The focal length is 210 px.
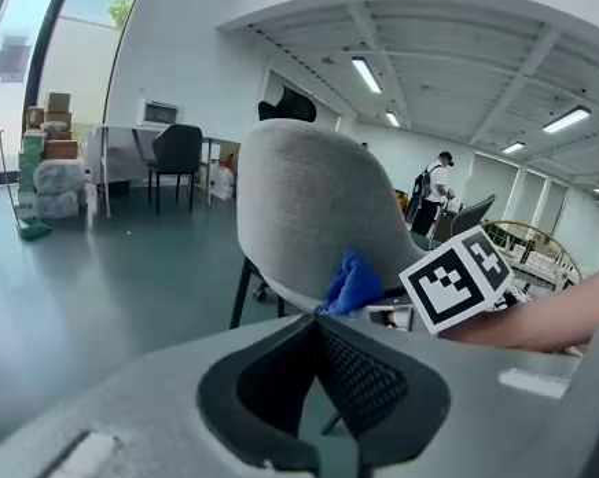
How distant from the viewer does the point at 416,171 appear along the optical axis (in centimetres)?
429.3

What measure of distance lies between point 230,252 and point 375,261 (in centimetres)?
141.4

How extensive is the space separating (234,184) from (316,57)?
8.823ft

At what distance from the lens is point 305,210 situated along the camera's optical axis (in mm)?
275

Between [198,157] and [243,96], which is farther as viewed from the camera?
[243,96]

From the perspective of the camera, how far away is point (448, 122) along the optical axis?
358.7 cm

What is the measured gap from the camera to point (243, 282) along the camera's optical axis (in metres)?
0.658

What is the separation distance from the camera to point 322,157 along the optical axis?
9.16 inches

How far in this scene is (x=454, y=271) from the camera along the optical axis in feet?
0.498

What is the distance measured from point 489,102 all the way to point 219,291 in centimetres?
453.2

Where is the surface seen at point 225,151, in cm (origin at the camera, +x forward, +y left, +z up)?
(306.8, 119.1, 137.7)

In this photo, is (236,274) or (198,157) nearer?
(236,274)

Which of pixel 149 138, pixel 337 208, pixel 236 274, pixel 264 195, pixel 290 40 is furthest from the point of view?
pixel 290 40

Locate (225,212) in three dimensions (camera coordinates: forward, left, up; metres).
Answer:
(2.255, 0.823, 0.291)

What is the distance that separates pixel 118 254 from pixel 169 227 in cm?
54.5

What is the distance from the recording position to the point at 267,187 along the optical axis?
296 millimetres

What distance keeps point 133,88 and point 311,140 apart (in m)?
2.970

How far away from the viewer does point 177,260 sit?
126.6cm

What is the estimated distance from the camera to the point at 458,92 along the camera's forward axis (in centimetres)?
242.7

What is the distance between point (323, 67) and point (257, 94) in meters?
1.482

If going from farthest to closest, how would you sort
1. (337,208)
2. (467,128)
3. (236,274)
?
(467,128), (236,274), (337,208)

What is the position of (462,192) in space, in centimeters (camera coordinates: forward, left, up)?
(403.5, -384.2, 102.1)

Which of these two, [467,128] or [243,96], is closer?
[243,96]
